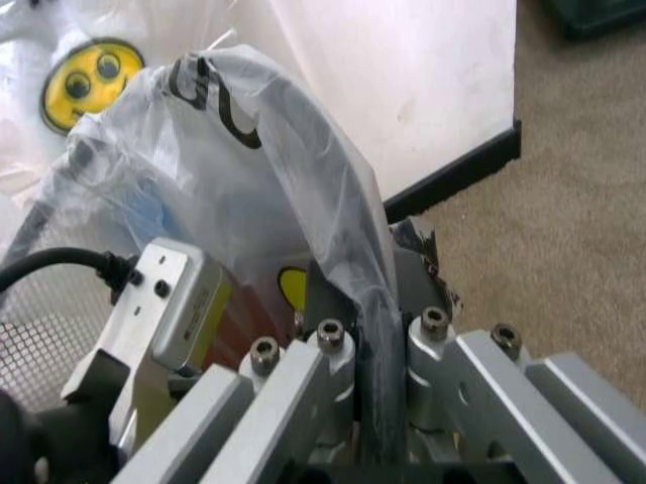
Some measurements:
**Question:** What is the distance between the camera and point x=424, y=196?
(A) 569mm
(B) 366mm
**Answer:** (A) 569mm

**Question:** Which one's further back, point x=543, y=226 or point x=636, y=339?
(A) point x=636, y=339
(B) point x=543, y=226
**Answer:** (B) point x=543, y=226

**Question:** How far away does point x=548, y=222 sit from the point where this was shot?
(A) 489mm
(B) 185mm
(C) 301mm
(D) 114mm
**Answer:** (A) 489mm

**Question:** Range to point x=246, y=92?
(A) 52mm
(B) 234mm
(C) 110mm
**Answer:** (C) 110mm

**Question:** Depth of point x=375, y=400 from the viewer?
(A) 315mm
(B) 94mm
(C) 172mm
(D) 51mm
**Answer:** (B) 94mm

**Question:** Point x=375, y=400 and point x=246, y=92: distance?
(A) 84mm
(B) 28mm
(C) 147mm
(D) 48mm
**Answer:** (A) 84mm

